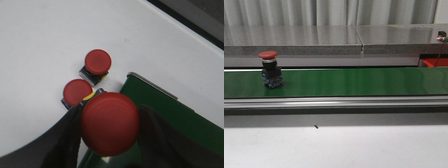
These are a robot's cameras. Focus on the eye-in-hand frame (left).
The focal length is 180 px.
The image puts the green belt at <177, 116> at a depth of 26.1 cm.
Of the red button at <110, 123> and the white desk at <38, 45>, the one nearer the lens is the red button.
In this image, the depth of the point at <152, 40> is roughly 36.8 cm.
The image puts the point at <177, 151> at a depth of 7.0 cm.
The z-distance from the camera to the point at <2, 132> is 26.6 cm.
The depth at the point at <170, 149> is 7.5 cm.
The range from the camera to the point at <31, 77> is 29.5 cm.
